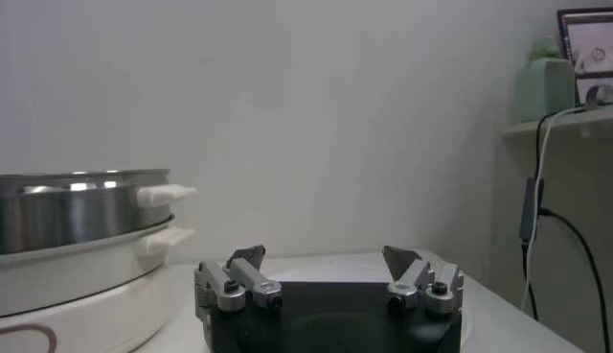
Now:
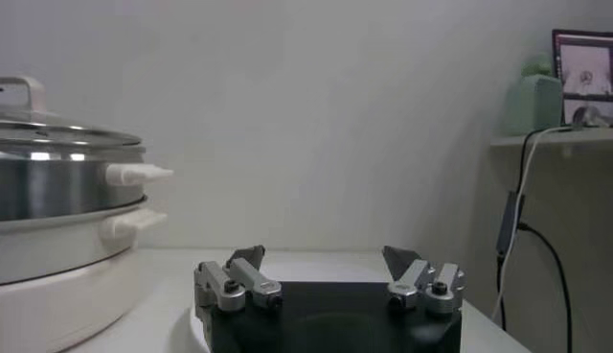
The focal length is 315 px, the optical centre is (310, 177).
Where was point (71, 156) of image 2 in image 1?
[105, 184]
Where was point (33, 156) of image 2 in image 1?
[72, 187]
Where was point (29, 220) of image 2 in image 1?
[71, 245]
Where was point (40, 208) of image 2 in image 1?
[80, 234]
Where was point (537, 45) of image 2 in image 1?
[543, 28]
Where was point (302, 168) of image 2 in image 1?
[317, 173]
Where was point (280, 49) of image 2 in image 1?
[285, 60]
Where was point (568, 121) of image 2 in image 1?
[582, 101]
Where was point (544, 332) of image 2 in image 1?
[579, 318]
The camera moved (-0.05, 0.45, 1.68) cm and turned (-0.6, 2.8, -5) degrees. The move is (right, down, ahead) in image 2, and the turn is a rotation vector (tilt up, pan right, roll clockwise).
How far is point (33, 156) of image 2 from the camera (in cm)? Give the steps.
Same point in image 1: (72, 187)
Lens distortion: small
Corrected for the turn = (72, 187) rotated by (0.6, -2.8, 5) degrees = (47, 162)
Shift in x = 47 - 33 = 14 px
Pixels from centre = 47 - 310 = -263 px
Depth = (focal length * move right - pixels from centre * move ahead) / shift = (315 * (-0.05) - (-263) * 1.68) / 14 = (-15.75 - (-441.84)) / 14 = 426.09 / 14 = 30.4 cm
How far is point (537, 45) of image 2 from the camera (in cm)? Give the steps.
Same point in image 1: (543, 28)
Lens distortion: small
Corrected for the turn = (543, 28) rotated by (0.6, -2.8, 5) degrees = (533, 49)
Shift in x = 533 - 537 = -4 px, too small to triangulate
Depth: about 80.6 cm
